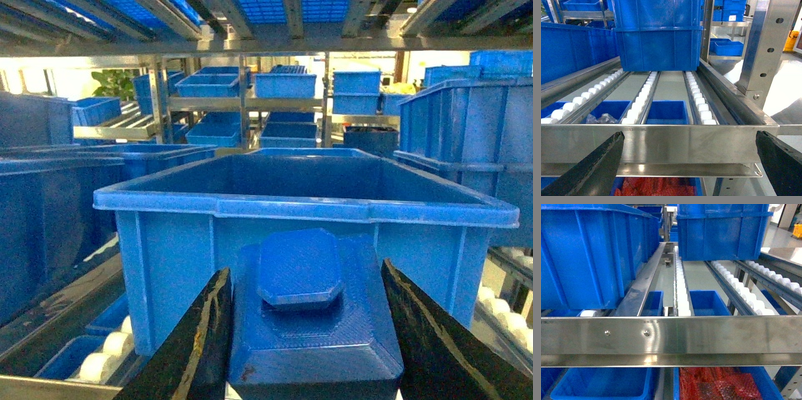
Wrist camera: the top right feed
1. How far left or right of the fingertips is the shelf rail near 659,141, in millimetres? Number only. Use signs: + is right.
-32
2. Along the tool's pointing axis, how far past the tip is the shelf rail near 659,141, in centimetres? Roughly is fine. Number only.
10
